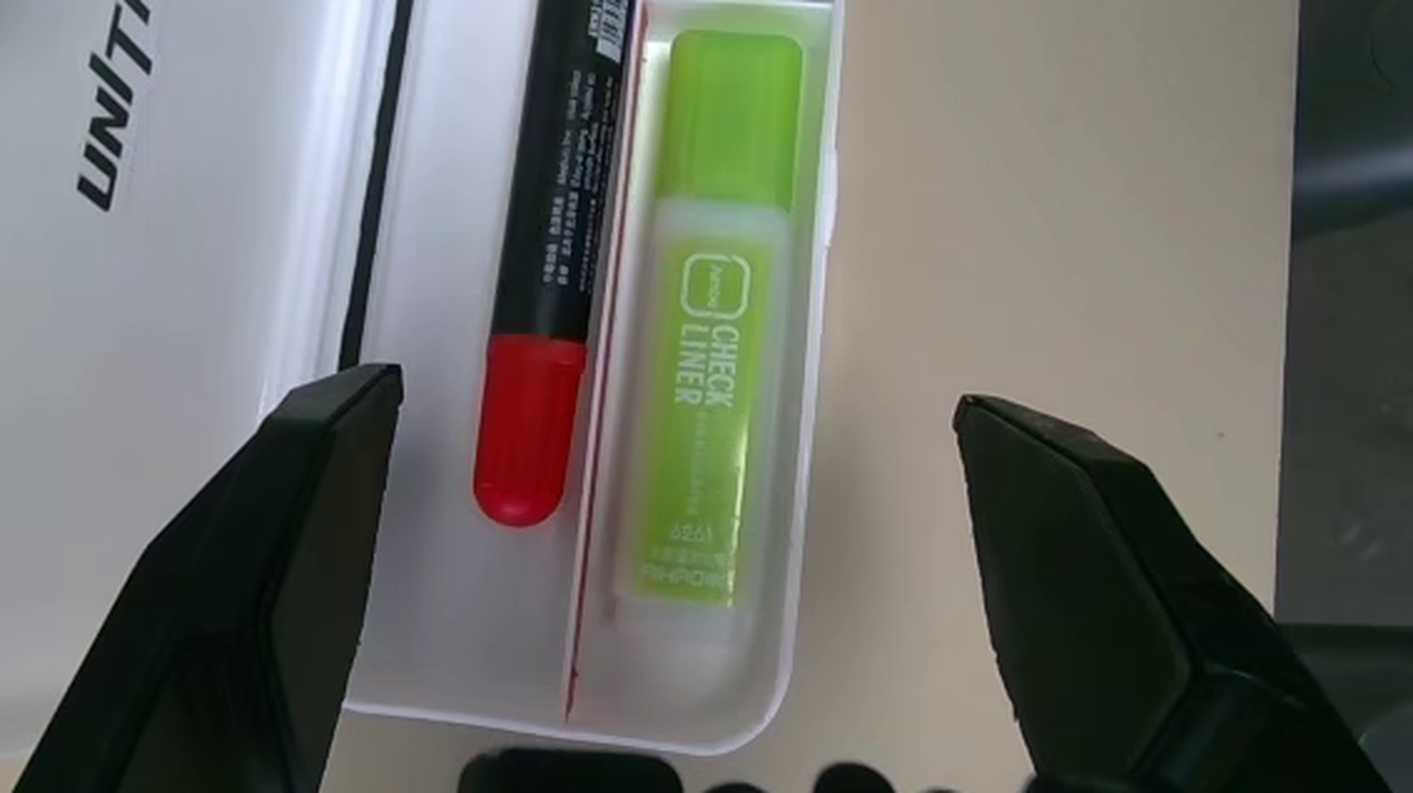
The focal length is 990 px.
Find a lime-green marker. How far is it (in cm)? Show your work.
Location: (728, 143)
Edge pixels: (688, 603), (741, 37)
Size in the image = √((741 − 688)² + (603 − 37)²) = 568 px
Actual size ≈ 10.3 cm
Distance = focal length × actual size ÷ size in the image = 990 × 10.3 ÷ 568 = 18.0 cm
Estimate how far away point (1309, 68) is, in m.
0.34
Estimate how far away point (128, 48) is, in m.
0.14
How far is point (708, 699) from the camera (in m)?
0.17
